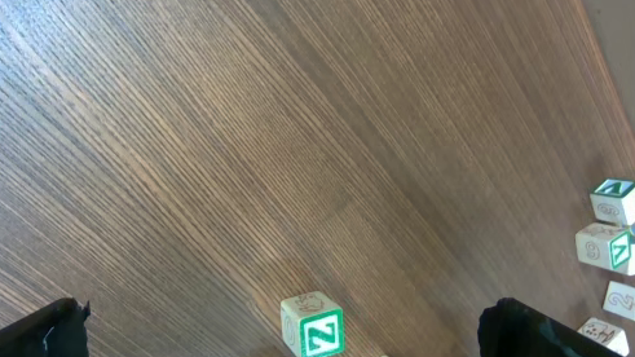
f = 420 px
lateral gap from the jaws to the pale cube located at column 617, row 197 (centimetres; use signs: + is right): +29.3
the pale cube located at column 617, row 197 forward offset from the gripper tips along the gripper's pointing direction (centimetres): 25.7
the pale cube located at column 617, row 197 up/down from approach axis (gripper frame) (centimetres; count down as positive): +11.2
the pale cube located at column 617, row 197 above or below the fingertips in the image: above
